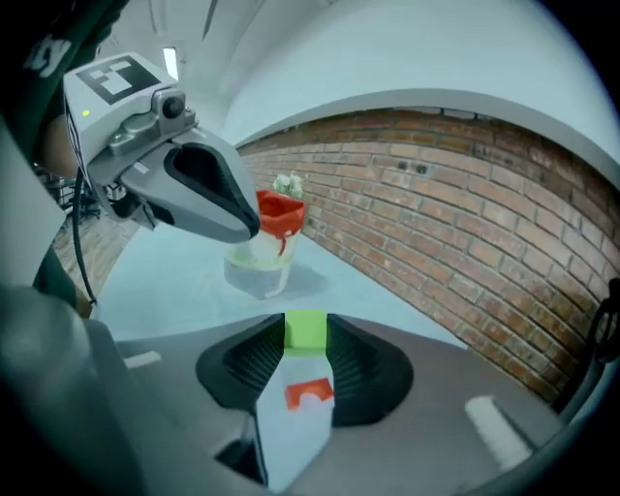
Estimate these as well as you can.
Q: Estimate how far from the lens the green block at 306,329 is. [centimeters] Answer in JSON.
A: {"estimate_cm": 10.7}
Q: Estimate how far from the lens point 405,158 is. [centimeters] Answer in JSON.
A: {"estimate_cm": 43.2}
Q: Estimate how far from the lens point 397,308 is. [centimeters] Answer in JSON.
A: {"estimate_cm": 41.0}
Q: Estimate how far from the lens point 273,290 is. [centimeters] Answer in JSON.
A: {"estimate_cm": 33.8}
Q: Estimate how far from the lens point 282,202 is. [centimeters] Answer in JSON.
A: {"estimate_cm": 36.3}
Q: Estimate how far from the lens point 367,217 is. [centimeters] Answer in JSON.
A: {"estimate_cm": 56.9}
